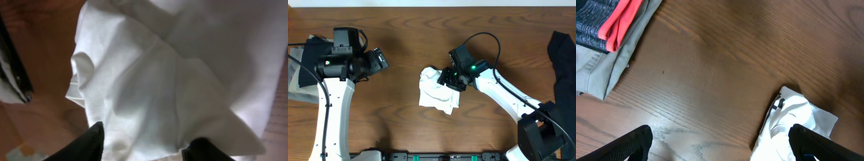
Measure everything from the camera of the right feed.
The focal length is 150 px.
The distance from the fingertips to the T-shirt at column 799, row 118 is 26 centimetres.
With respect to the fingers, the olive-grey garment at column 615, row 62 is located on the left.
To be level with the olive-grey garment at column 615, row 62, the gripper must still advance 17 centimetres.
